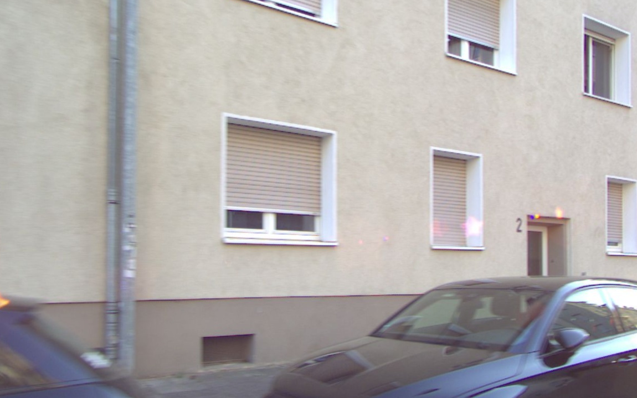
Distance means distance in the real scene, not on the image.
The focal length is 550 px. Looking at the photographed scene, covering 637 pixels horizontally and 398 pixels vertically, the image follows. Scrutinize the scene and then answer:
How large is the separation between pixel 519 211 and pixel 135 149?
719cm

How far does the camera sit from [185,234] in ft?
21.7

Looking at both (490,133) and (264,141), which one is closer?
(264,141)

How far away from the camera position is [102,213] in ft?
19.8

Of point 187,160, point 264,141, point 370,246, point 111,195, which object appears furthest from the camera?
point 370,246

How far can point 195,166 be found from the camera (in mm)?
6726

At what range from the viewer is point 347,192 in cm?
809

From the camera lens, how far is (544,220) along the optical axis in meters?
11.0

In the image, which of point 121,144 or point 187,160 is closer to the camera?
point 121,144

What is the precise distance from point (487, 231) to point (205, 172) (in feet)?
17.7

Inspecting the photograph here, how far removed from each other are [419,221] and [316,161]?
6.49 feet

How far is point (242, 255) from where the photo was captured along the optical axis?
7023 mm

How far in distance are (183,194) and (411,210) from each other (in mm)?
3832

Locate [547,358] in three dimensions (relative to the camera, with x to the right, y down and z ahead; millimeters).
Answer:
(1474, 994, 3578)

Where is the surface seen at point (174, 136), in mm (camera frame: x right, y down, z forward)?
(-1759, -733, 6614)

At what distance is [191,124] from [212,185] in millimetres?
760

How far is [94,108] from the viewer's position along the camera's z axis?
242 inches

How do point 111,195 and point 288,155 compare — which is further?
point 288,155

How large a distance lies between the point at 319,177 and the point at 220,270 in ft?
7.26

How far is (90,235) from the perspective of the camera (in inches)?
234

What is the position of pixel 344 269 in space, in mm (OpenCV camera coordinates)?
(369, 996, 7964)

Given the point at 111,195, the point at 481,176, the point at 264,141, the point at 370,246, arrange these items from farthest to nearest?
the point at 481,176
the point at 370,246
the point at 264,141
the point at 111,195

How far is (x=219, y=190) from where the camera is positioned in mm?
6910
